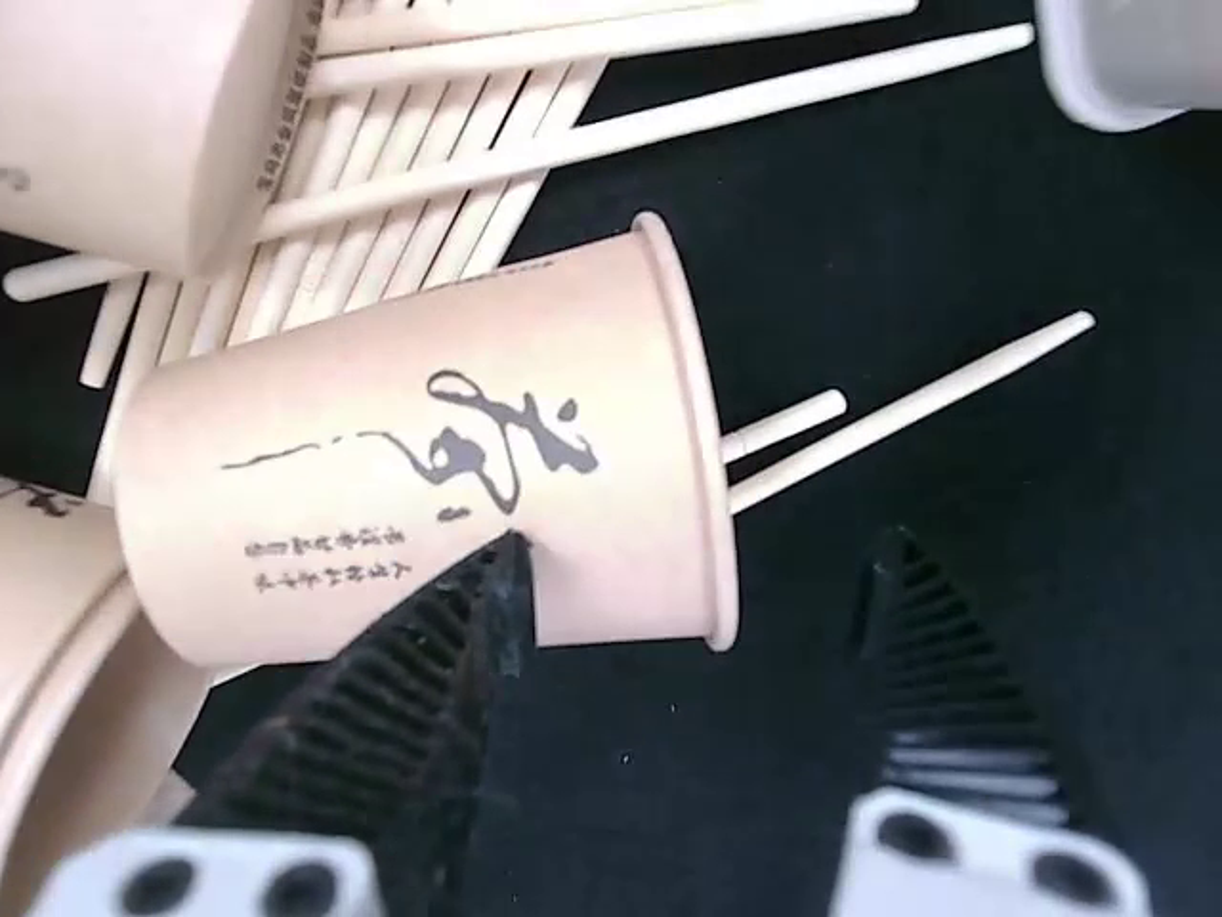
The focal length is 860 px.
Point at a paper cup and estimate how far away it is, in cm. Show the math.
Pixel: (308, 472)
Edges: (116, 506), (716, 427)
Apparent size = √((716 − 116)² + (506 − 427)²) = 605 px
True size ≈ 9.9 cm
Depth = focal length × true size ÷ apparent size = 860 × 9.9 ÷ 605 = 14.1 cm
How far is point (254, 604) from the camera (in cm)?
14.5
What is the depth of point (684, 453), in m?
0.13
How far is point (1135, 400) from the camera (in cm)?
20.1
